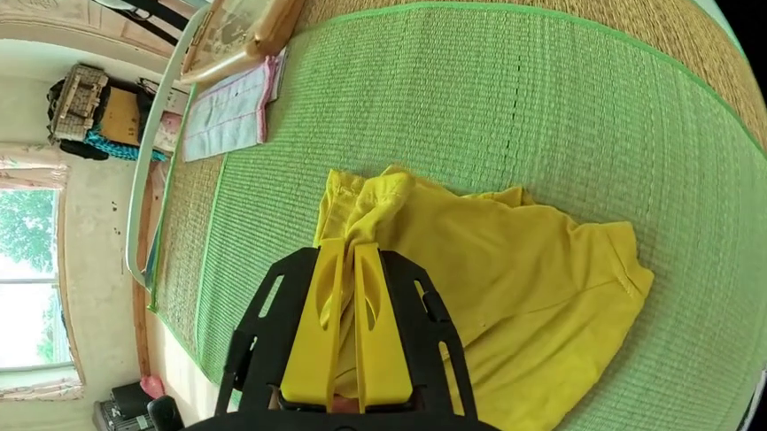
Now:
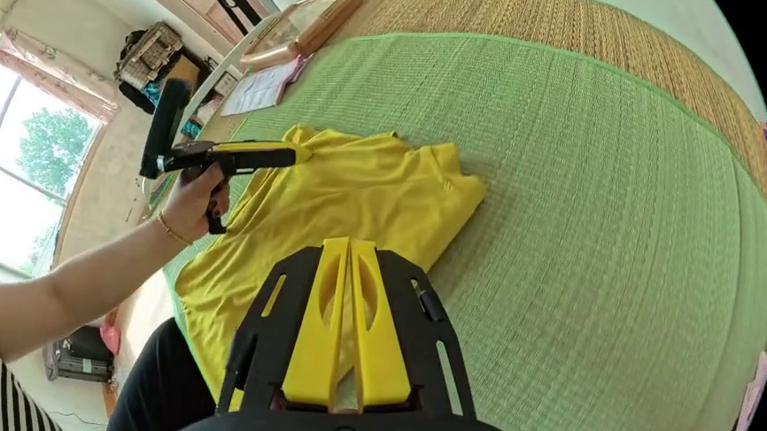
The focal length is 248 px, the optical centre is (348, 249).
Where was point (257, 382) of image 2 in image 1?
on the gripper
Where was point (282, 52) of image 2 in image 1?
[240, 59]
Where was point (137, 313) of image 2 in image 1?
[170, 360]
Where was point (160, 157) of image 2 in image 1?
moved
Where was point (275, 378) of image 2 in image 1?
on the gripper
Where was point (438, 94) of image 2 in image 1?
[528, 119]
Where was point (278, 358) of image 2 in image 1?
on the gripper
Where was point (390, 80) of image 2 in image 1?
[439, 88]
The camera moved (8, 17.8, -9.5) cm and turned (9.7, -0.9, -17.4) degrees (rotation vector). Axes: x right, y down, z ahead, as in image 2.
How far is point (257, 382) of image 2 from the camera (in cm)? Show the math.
In image 1: it moves with the camera, so can't triangulate
Depth by eye ≈ 6.0 cm
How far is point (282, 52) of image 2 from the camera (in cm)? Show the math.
In image 1: (240, 59)
Lens distortion: too large to triangulate
Depth by eye ≈ 49.6 cm
